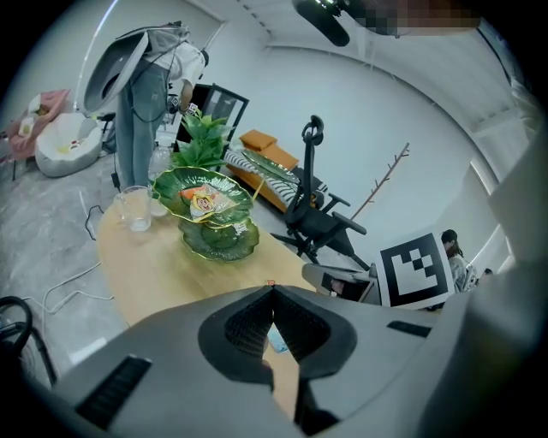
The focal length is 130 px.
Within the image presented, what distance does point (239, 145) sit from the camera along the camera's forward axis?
1918mm

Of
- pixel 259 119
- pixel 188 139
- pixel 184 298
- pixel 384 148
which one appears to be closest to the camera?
pixel 184 298

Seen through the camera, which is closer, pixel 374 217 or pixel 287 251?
pixel 287 251

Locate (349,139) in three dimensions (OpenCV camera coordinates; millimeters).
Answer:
(1069, -1117, 1461)

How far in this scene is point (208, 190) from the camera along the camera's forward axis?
0.692 feet

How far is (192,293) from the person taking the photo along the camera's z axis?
231 millimetres

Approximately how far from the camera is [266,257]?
0.430 meters

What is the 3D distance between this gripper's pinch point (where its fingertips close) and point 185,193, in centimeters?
20.5

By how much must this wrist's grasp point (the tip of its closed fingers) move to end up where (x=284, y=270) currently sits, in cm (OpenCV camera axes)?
(3.4, 11.9, 30.8)

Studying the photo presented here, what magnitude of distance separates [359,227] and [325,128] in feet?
5.417

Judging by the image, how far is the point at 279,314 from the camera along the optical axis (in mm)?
94

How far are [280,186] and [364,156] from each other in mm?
1233

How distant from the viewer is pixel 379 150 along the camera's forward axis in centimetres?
129.7

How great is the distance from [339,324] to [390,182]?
6.733 ft

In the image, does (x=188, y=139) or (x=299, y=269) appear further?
(x=188, y=139)

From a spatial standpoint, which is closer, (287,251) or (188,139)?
(287,251)

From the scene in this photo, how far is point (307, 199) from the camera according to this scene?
827 mm

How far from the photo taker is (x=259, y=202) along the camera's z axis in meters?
1.780

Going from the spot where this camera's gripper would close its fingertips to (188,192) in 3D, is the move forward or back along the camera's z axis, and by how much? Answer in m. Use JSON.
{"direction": "forward", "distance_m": 0.086}

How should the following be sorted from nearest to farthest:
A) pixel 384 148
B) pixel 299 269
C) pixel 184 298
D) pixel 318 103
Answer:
pixel 184 298 < pixel 299 269 < pixel 384 148 < pixel 318 103

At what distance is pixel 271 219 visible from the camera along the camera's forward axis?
1.586 m

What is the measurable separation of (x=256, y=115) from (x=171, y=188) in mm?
2579

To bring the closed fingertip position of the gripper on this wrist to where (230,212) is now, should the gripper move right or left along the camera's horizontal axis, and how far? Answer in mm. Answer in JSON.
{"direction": "left", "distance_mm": 83}

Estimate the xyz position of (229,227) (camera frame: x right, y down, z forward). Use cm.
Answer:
(-14.6, 2.9, 43.3)

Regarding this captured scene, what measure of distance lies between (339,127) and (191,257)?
2.166 m

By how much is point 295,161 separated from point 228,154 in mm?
1024

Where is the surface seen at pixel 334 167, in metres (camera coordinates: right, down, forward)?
(0.891, -0.755, 1.681)
